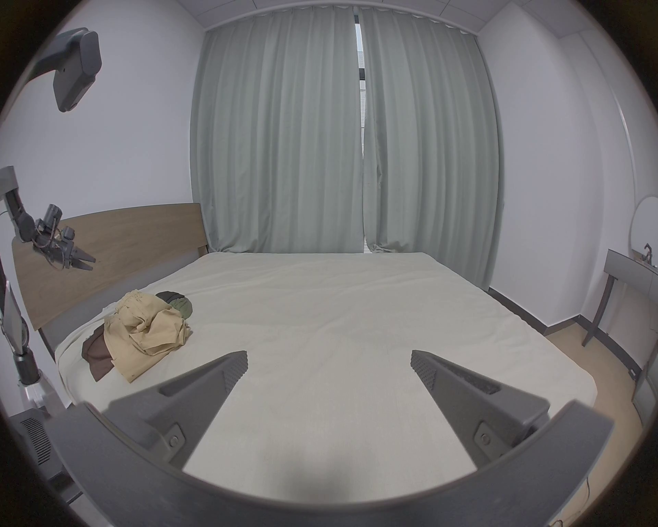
Does the spot at (186, 259) appear closer to the camera than the spot at (398, 400) in this picture? Answer yes or no.

No.

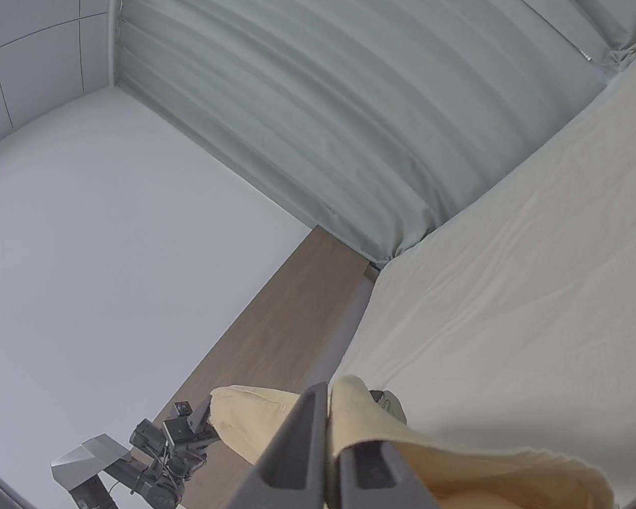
Does the spot at (127, 102) appear closer to the camera than the spot at (431, 190) in this picture? Answer yes or no.

No.

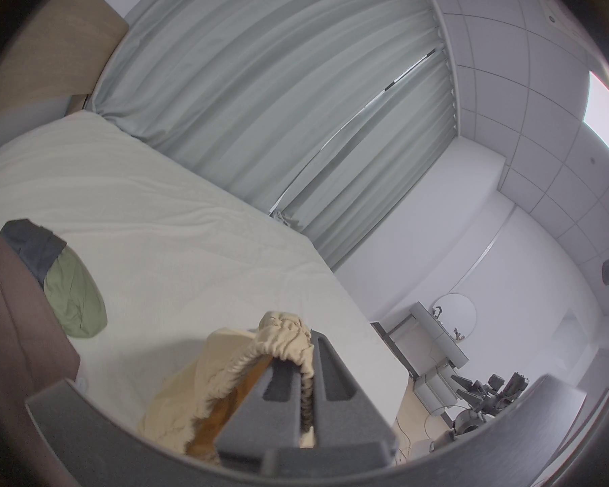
Does the spot at (208, 287) appear closer to the camera than the spot at (242, 227) in this picture? Answer yes or no.

Yes.

